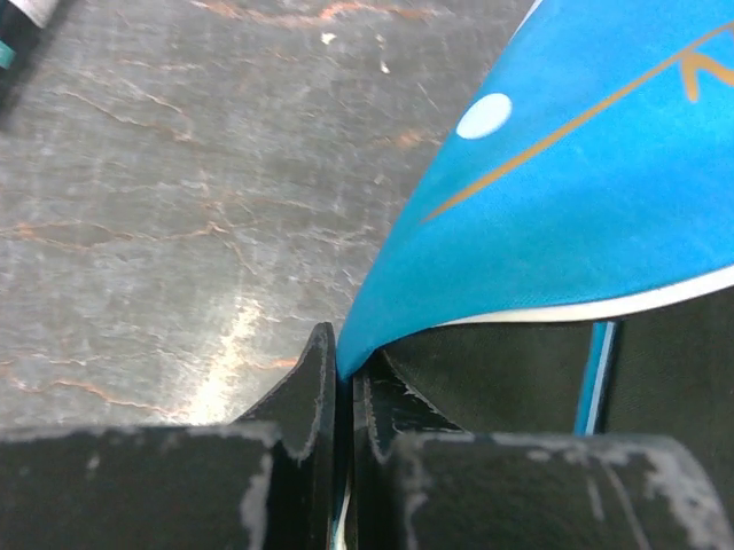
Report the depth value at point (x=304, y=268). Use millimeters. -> 338
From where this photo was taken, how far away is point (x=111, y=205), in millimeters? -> 330
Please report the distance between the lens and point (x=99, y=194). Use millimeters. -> 329
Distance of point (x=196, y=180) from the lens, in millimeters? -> 338
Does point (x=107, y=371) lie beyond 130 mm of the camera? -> yes
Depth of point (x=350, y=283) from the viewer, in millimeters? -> 341
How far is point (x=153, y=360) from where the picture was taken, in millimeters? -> 321
